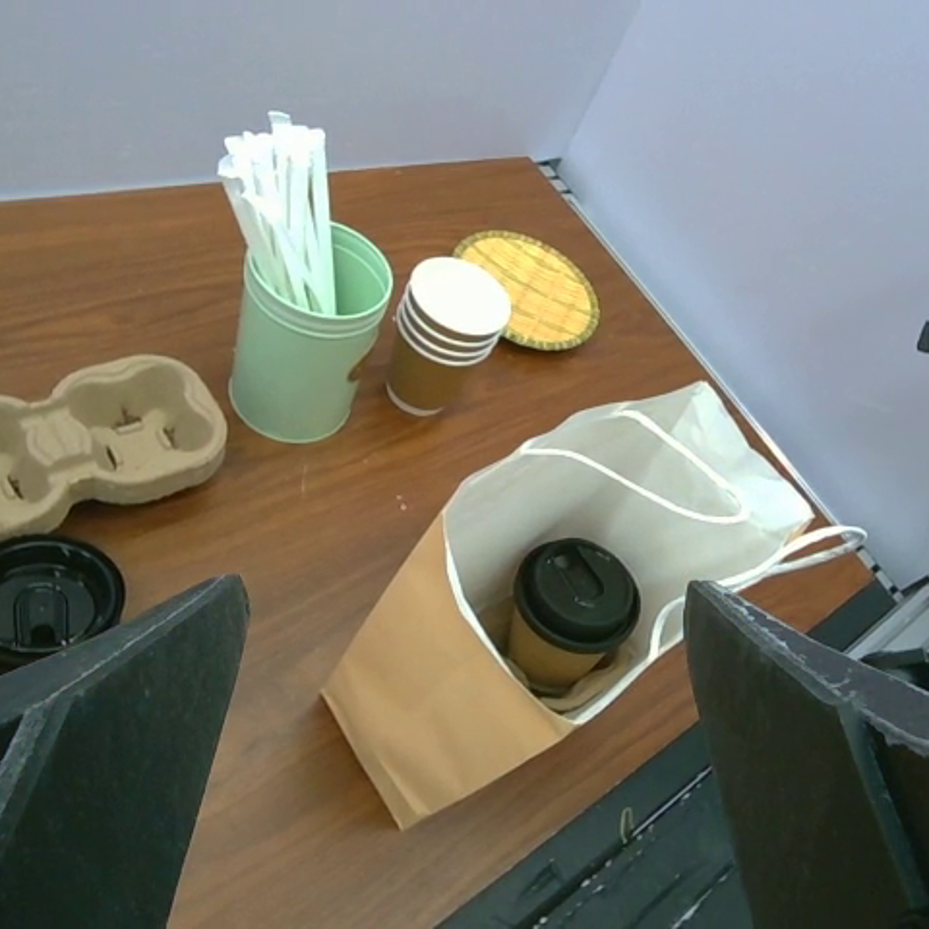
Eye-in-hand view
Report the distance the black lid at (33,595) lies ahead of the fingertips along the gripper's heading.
17.2 centimeters
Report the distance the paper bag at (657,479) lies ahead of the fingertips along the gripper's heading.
25.4 centimeters
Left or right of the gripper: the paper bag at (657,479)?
right
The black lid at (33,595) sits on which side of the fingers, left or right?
left
